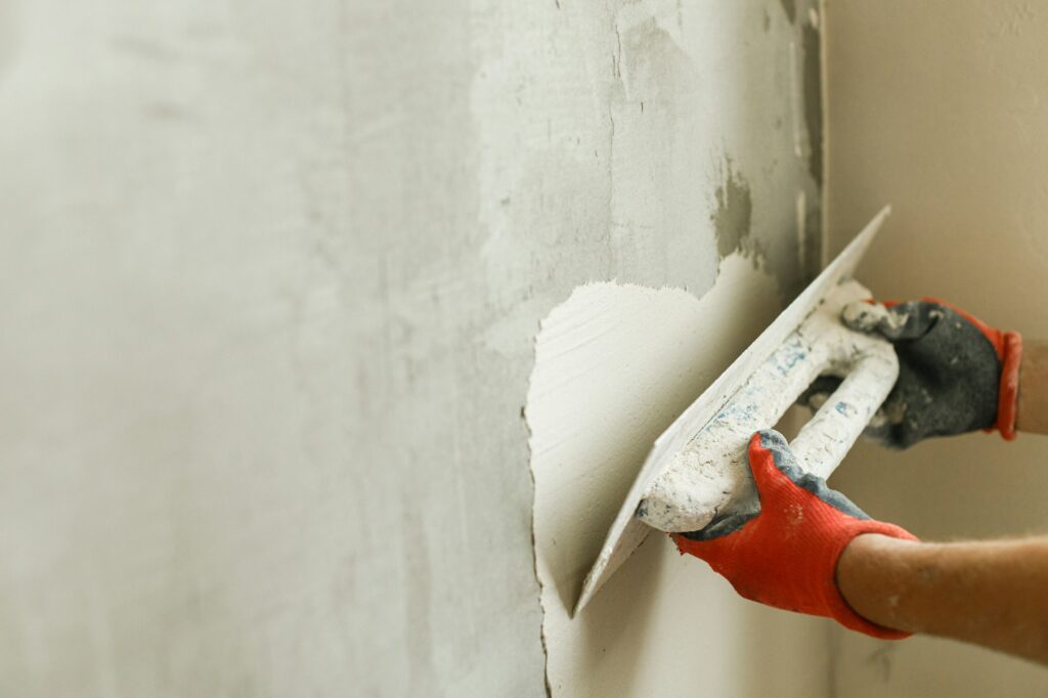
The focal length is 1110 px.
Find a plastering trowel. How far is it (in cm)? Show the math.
Position in the image: (752, 405)
Endpoints: (573, 613), (887, 211)
Size in the image = √((887 - 573)² + (613 - 211)²) = 510 px
Real size ≈ 31.5 cm
Depth = focal length × real size / size in the image = 1110 × 31.5 / 510 = 68.6 cm
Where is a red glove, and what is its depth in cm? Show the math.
Position in the image: (789, 538)
Endpoints: (749, 468), (901, 638)
Size in the image = √((901 - 749)² + (638 - 468)²) = 228 px
Real size ≈ 12.5 cm
Depth = focal length × real size / size in the image = 1110 × 12.5 / 228 = 60.9 cm
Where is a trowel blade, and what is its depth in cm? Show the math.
Position in the image: (710, 404)
Endpoints: (572, 615), (886, 207)
Size in the image = √((886 - 572)² + (615 - 207)²) = 515 px
Real size ≈ 29.5 cm
Depth = focal length × real size / size in the image = 1110 × 29.5 / 515 = 63.6 cm
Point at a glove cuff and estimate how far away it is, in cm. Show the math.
Position in the image: (838, 599)
Endpoints: (857, 629), (869, 520)
Size in the image = √((869 - 857)² + (629 - 520)²) = 110 px
Real size ≈ 5.9 cm
Depth = focal length × real size / size in the image = 1110 × 5.9 / 110 = 59.5 cm
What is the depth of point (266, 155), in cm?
43.3
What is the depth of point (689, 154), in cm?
68.5
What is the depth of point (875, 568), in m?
0.574
